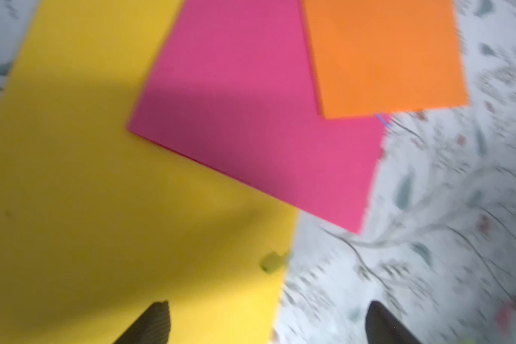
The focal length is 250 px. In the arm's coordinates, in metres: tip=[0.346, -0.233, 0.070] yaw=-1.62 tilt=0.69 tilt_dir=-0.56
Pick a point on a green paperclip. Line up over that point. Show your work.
Green paperclip: at (272, 262)
Where the gripper would land: (233, 280)
Offset right in the image ≈ 0.023 m
Offset up in the image ≈ 0.007 m
Image right, in the arm's axes = (cos(yaw), sin(yaw)) = (cos(-1.62), sin(-1.62)) = (-0.049, -0.999)
Image up, in the arm's axes = (-sin(yaw), cos(yaw)) = (0.999, -0.049)
Move = offset right · image right + offset up · image up = 0.023 · (-0.049, -0.999) + 0.007 · (0.999, -0.049) = (0.006, -0.023) m
New position = tip + move = (0.346, -0.233) + (0.006, -0.023) = (0.352, -0.256) m
Distance to move = √(0.006² + (-0.023)²) = 0.024 m
Lined up before the move (within 0.02 m)? 0.024 ≥ 0.02, so no
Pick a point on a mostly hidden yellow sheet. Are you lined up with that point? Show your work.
Mostly hidden yellow sheet: at (78, 199)
Where the gripper would land: (233, 280)
Offset right in the image ≈ -0.072 m
Offset up in the image ≈ 0.041 m
Image right, in the arm's axes = (cos(yaw), sin(yaw)) = (cos(-1.62), sin(-1.62)) = (-0.049, -0.999)
Image up, in the arm's axes = (-sin(yaw), cos(yaw)) = (0.999, -0.049)
Move = offset right · image right + offset up · image up = -0.072 · (-0.049, -0.999) + 0.041 · (0.999, -0.049) = (0.044, 0.070) m
New position = tip + move = (0.346, -0.233) + (0.044, 0.070) = (0.390, -0.163) m
Distance to move = √(0.044² + 0.070²) = 0.083 m
Lined up (within 0.02 m)? 0.083 ≥ 0.02, so no
